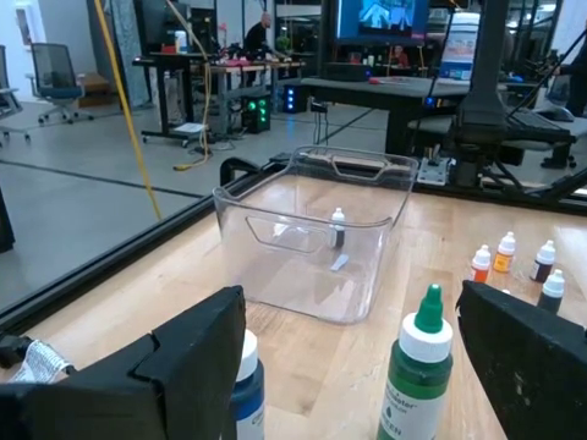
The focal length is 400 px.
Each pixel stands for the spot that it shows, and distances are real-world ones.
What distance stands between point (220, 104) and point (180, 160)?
63.3 cm

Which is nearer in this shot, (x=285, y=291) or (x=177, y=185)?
(x=285, y=291)

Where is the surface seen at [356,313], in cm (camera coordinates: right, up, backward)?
(5.7, -8.4, -35.2)

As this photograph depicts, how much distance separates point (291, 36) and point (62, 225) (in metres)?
2.884

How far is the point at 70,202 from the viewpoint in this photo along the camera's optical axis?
267.8 cm

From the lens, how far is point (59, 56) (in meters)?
4.018

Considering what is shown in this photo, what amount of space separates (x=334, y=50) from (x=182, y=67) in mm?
2644

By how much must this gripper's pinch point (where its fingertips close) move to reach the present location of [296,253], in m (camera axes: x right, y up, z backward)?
(-0.013, -0.009, -0.234)

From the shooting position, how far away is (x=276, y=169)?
797mm

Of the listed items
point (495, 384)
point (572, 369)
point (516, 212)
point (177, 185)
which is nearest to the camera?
point (572, 369)

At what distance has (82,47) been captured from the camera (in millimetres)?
4564

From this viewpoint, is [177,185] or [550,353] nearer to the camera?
[550,353]

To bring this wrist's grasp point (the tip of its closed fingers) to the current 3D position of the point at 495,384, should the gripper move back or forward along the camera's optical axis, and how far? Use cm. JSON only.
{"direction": "back", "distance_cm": 2.4}

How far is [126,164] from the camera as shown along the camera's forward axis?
3288 millimetres

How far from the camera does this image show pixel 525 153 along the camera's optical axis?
89.9cm

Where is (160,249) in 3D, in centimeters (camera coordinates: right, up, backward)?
(-16.3, -3.7, -49.4)

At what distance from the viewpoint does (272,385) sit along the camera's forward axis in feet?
0.992

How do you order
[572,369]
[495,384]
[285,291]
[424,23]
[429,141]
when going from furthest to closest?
[424,23]
[429,141]
[285,291]
[495,384]
[572,369]

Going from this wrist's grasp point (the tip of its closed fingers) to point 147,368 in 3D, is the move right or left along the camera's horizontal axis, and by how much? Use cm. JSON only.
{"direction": "left", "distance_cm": 3.8}

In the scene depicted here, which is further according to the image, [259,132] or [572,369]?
[259,132]

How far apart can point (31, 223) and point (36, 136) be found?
212.8 cm

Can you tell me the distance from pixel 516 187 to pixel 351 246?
53.2cm

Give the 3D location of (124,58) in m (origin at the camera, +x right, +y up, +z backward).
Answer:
(-1.565, 1.501, -3.739)

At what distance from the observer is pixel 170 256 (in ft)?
1.579

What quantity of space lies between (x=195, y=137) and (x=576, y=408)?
3736 millimetres

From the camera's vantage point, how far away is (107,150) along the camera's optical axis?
3.614 m

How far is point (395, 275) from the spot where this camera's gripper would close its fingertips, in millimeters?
362
